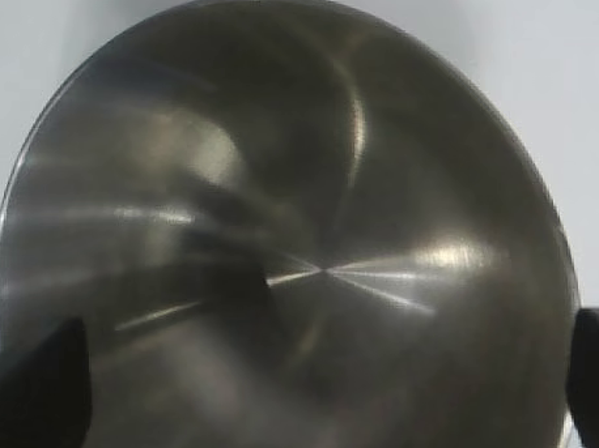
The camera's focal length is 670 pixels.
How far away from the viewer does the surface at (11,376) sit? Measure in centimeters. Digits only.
9.8

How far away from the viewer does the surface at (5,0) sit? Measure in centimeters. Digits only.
35.3

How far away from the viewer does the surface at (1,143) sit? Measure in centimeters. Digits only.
34.8

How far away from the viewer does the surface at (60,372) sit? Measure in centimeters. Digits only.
11.1

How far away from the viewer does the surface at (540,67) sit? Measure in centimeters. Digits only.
27.8

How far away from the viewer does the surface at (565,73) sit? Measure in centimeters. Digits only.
27.5

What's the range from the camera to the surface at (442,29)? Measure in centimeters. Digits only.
29.1

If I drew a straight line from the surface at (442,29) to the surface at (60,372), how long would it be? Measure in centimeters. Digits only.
23.4

